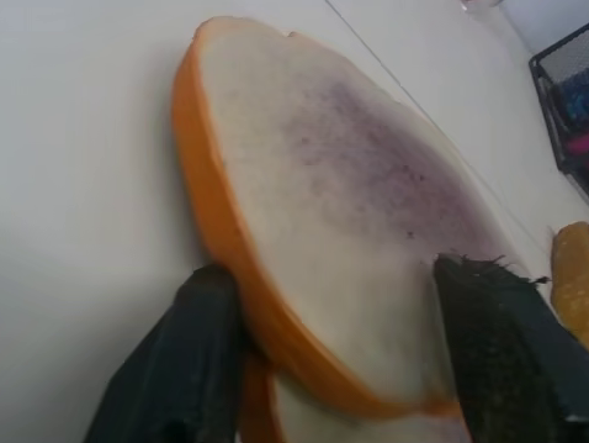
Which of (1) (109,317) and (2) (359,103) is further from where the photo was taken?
(2) (359,103)

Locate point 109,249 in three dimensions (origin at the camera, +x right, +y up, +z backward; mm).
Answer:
(-33, -5, -87)

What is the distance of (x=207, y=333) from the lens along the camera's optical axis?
0.244 ft

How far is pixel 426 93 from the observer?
25.9 cm

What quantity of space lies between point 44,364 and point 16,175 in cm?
3.3

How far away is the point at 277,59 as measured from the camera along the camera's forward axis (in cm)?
12.6

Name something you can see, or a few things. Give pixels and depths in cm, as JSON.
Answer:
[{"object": "bread slice", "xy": [327, 201], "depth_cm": 10.6}]

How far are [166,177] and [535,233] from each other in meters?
0.249

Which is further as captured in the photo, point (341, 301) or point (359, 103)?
point (359, 103)

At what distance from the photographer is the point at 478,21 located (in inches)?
17.47

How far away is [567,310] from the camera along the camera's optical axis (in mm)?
231

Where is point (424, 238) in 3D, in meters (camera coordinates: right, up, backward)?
(0.033, -0.005, -0.125)

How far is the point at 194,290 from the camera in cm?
8.4

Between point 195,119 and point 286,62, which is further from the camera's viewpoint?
point 286,62

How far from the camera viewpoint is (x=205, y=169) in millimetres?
95

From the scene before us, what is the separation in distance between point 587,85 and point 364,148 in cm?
43.1

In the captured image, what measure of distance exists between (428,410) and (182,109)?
7.9 centimetres

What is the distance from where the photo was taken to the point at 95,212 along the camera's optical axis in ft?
0.292
